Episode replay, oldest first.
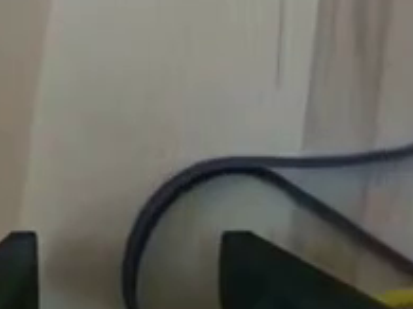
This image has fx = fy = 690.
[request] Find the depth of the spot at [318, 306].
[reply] 0.082 m
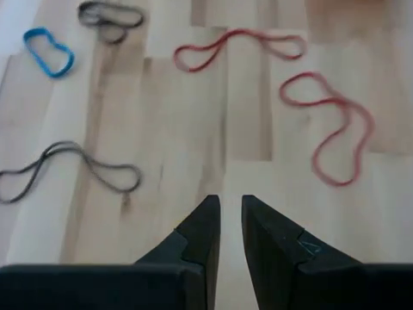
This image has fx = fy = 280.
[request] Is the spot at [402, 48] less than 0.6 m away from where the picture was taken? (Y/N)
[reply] Y
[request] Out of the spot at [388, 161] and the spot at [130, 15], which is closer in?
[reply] the spot at [388, 161]
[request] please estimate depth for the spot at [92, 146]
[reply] 0.258 m
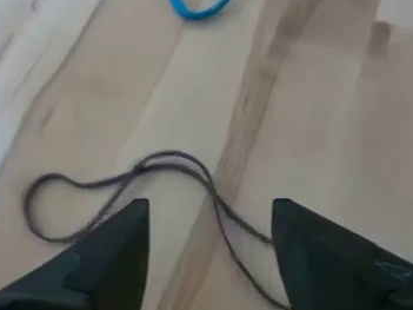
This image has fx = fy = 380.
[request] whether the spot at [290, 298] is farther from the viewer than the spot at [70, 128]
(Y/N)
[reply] N
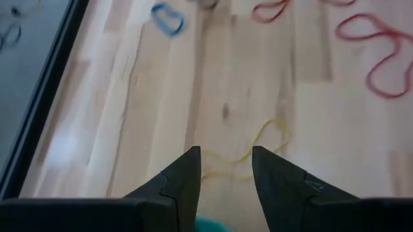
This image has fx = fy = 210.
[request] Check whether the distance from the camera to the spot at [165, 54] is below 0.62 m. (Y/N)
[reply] Y
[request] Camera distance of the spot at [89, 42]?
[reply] 0.358 m
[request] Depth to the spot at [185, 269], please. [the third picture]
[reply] 0.155 m
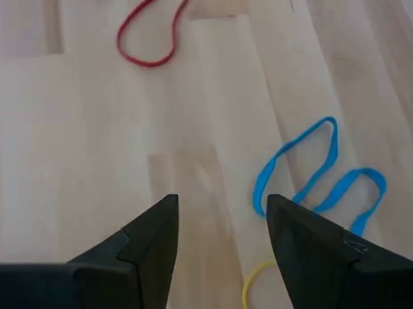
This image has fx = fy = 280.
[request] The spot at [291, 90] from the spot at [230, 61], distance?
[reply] 0.046 m
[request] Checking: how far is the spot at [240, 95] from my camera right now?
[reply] 0.188 m
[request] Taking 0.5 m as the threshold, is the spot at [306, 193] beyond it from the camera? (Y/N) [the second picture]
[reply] N
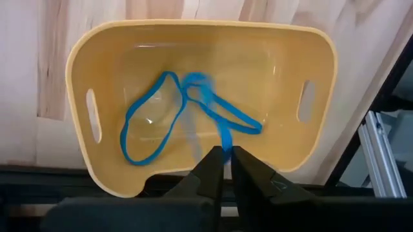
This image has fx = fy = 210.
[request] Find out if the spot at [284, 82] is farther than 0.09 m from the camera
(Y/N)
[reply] Y
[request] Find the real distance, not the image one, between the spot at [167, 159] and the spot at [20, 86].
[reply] 0.114 m
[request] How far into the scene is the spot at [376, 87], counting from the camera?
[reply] 0.231 m
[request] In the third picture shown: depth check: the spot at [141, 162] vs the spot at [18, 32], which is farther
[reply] the spot at [18, 32]
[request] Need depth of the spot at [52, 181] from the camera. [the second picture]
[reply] 0.246 m
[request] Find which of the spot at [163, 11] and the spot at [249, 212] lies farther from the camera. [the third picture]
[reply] the spot at [163, 11]
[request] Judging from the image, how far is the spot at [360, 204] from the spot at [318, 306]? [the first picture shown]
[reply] 0.037 m
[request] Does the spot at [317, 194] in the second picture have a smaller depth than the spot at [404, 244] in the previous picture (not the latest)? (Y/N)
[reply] N
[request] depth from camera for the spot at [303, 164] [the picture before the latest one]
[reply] 0.180 m
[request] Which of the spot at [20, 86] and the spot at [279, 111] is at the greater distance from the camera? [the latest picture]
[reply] the spot at [279, 111]
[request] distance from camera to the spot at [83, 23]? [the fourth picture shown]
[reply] 0.377 m
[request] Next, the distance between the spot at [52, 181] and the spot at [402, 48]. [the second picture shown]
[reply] 0.376 m
